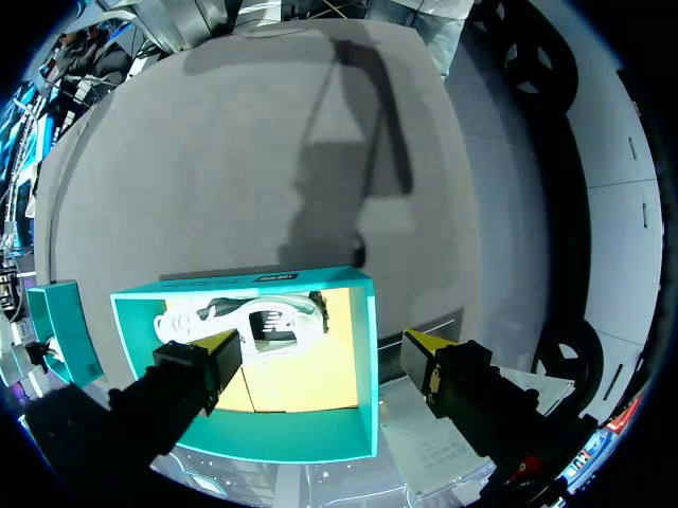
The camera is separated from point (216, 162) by 13.4 in.
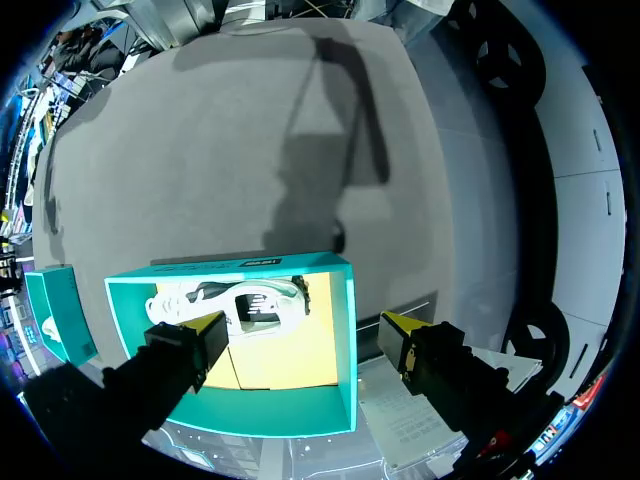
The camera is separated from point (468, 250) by 15.4 in.
